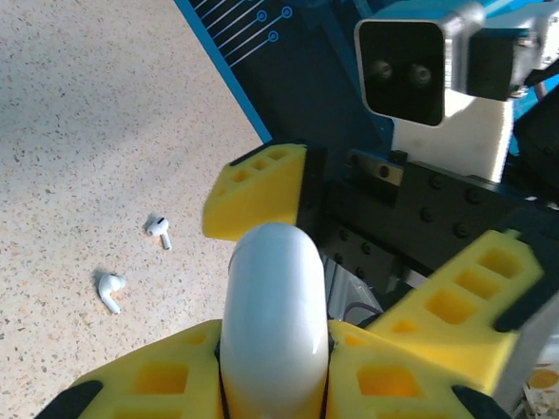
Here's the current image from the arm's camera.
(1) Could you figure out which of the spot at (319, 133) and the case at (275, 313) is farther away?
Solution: the spot at (319, 133)
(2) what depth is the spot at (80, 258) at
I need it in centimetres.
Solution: 28.5 cm
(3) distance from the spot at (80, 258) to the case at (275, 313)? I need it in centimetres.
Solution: 27.0 cm
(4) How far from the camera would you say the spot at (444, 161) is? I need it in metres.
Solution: 0.171 m
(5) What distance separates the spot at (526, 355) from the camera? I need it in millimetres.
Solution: 102 mm
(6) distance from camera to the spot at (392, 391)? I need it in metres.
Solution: 0.069 m
